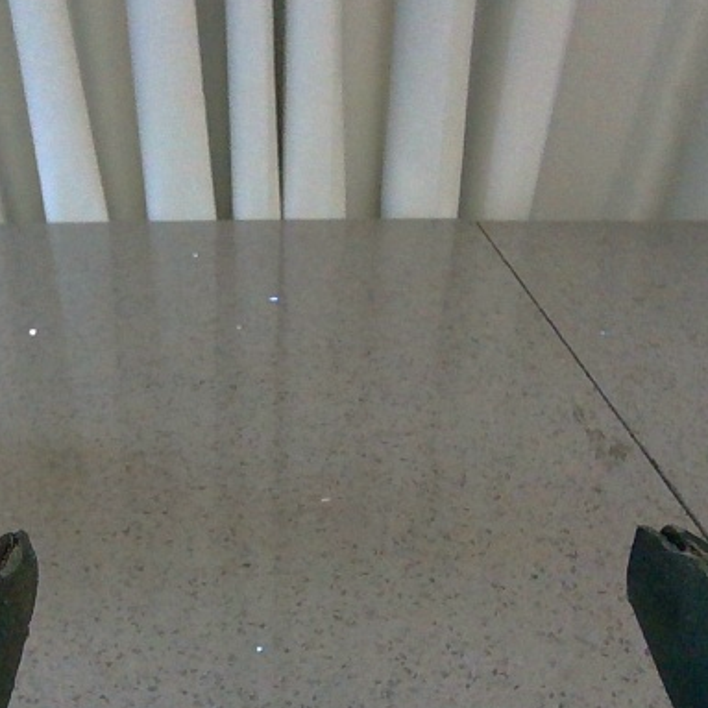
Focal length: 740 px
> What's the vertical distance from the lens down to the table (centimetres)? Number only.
22.3
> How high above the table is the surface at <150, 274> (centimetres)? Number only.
0.0
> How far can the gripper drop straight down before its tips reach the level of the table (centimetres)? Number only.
15.3
